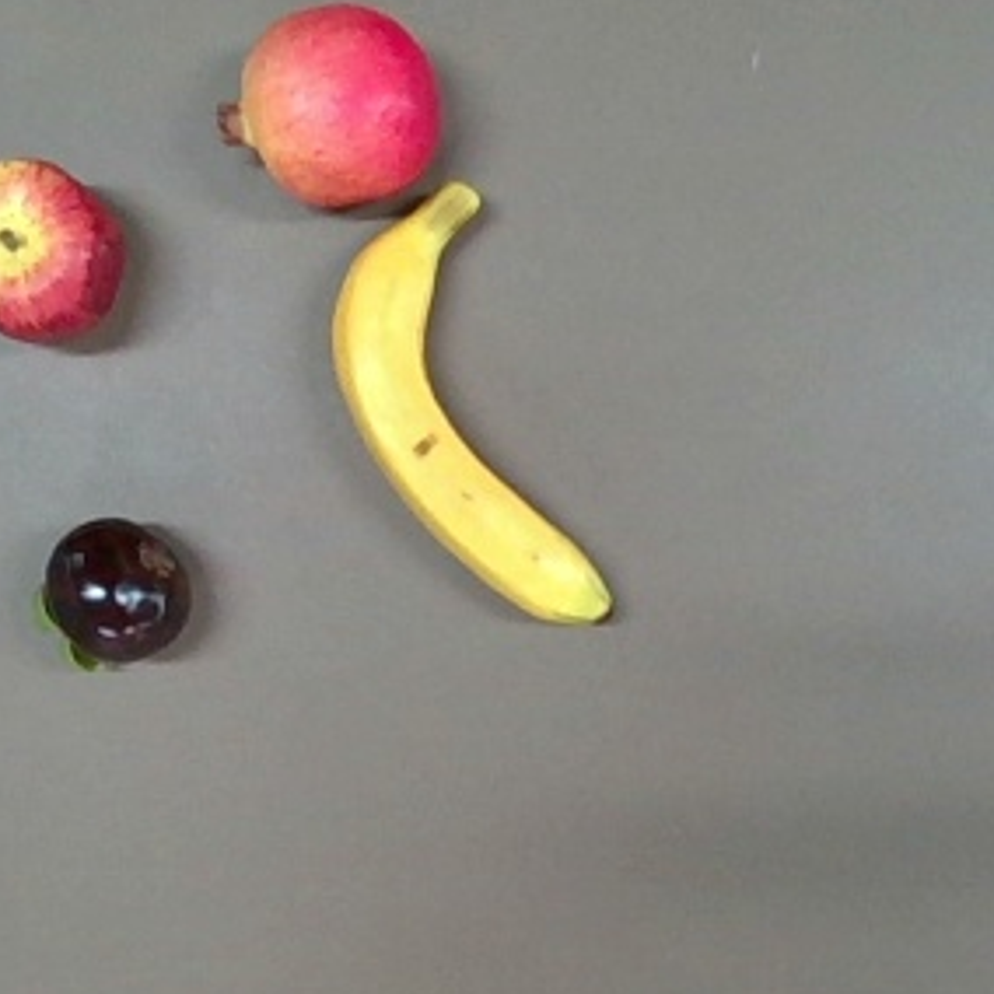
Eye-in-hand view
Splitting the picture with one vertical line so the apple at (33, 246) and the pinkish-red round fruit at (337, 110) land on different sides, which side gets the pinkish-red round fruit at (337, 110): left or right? Right
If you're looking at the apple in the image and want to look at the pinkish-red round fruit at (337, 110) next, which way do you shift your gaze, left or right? Right
